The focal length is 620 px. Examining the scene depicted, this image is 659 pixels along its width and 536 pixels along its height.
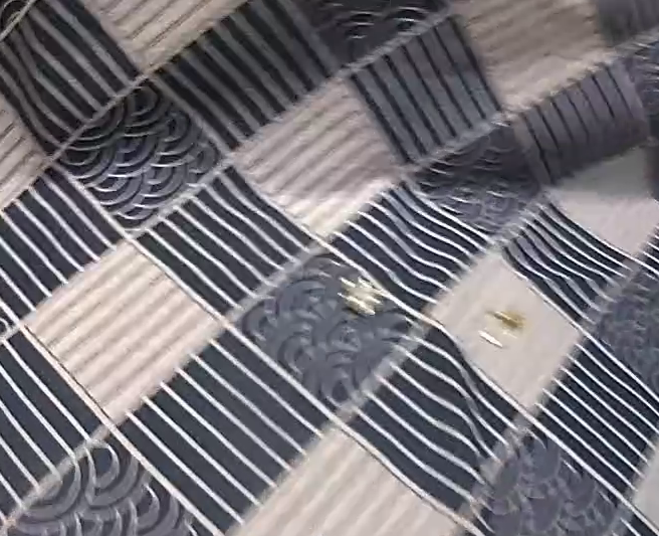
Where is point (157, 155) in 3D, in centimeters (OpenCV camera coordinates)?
(-9.7, -6.7, 34.0)

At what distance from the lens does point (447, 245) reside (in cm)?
35.5

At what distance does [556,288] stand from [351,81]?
0.553ft

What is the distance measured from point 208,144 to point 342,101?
7.8 centimetres

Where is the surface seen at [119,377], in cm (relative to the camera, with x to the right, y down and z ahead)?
(-9.7, 4.7, 27.0)

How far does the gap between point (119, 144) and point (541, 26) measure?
245 millimetres

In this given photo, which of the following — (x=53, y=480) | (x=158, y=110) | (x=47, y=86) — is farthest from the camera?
(x=158, y=110)

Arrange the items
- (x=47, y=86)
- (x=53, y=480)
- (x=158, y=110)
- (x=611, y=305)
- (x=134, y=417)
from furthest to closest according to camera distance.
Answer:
(x=611, y=305) → (x=158, y=110) → (x=47, y=86) → (x=134, y=417) → (x=53, y=480)

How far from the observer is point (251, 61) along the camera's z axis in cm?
31.7

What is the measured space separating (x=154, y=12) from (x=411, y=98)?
0.149 metres

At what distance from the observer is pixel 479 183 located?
38.0 cm

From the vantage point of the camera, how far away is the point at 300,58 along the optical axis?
32.2cm

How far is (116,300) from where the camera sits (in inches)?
11.61

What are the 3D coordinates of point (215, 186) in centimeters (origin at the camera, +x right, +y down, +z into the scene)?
(-6.4, -4.8, 34.7)

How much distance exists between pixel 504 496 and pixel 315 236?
0.555 feet

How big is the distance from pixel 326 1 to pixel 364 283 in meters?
0.151

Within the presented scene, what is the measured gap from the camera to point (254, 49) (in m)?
0.312

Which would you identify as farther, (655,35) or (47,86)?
(655,35)

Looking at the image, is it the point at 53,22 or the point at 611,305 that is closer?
the point at 53,22

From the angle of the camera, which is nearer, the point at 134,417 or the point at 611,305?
the point at 134,417

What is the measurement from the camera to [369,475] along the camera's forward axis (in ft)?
0.859

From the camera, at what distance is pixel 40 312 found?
284mm

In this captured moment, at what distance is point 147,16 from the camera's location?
287 mm
